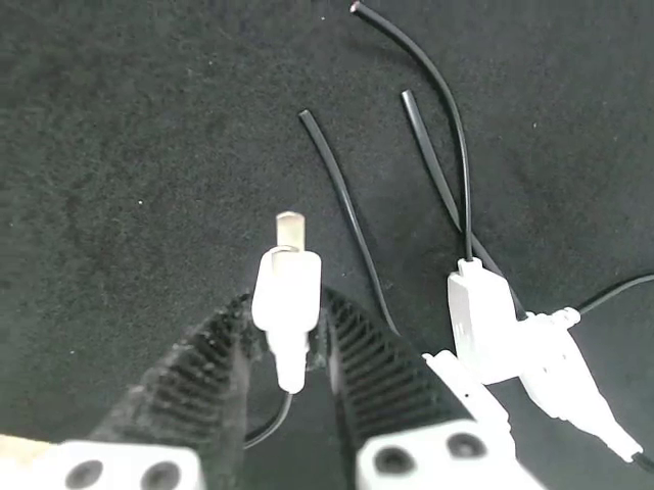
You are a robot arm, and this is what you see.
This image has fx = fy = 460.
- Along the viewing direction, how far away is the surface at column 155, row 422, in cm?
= 8.6
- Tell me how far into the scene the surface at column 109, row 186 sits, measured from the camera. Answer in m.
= 0.183
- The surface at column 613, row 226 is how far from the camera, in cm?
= 23.4
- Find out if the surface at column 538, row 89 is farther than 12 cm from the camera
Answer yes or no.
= Yes.
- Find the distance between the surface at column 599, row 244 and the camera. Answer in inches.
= 9.3
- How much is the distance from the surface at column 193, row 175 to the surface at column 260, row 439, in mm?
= 131
